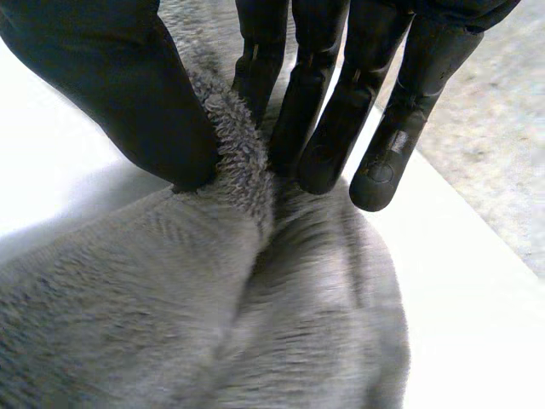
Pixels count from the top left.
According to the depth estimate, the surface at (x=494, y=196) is 23.7 in from the camera.
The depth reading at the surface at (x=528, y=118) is 22.0 in.
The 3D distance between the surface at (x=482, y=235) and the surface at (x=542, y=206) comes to 6.1 in.
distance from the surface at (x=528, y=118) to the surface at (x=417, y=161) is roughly 7.5 in
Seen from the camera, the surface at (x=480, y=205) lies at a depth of 24.2 in.
